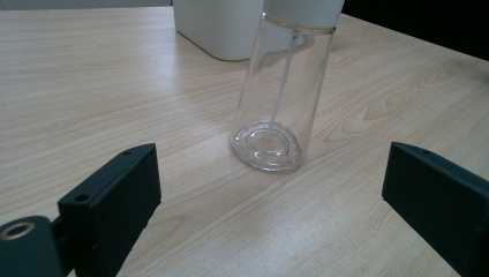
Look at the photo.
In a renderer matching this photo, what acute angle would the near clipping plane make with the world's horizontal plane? about 51°
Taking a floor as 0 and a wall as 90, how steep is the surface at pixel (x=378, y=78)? about 0°
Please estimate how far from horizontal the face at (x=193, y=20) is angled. about 87°
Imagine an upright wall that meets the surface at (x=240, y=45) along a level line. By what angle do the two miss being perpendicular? about 87°
